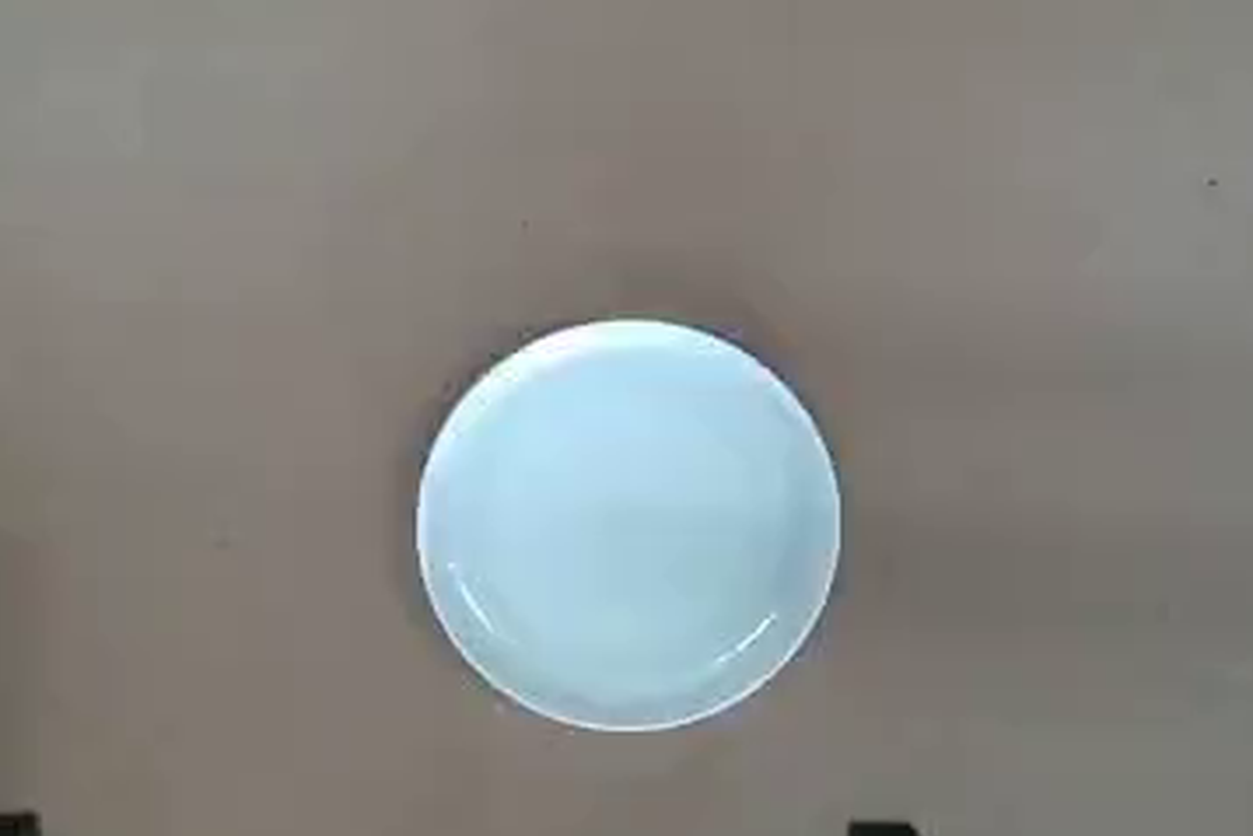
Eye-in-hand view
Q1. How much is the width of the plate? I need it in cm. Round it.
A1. 18 cm

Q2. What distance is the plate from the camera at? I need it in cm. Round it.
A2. 60 cm

